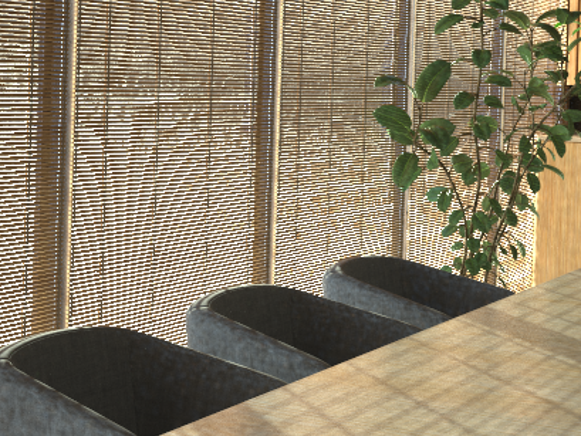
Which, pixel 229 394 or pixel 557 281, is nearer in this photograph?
pixel 229 394

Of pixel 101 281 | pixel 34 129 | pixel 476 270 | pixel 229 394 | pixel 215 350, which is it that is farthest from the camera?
pixel 476 270

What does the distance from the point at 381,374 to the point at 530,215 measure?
605 cm

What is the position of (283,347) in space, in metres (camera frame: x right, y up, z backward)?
(-0.02, -0.38, -3.75)

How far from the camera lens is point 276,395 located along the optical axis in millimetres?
2907

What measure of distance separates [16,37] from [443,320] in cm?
176

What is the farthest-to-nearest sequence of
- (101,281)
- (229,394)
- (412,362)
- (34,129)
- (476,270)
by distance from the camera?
(476,270)
(101,281)
(34,129)
(229,394)
(412,362)

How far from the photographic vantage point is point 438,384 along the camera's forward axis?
10.0 feet

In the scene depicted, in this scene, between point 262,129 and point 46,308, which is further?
point 262,129

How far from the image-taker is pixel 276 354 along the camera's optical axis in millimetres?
3745

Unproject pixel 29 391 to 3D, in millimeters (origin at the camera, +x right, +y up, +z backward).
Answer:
(-624, -410, -3071)

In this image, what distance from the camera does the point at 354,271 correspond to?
490 cm

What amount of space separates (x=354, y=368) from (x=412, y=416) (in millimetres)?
443

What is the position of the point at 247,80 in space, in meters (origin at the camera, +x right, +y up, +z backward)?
(-0.19, 0.61, -5.56)

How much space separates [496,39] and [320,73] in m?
2.41

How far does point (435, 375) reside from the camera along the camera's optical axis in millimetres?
3141

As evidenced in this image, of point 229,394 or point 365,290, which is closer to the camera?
point 229,394

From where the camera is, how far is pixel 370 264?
16.5 feet

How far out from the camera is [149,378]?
3586mm

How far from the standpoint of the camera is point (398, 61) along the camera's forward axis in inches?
279

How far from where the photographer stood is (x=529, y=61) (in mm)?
8081

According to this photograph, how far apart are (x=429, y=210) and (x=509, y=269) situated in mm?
1485

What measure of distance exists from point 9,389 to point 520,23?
553 cm
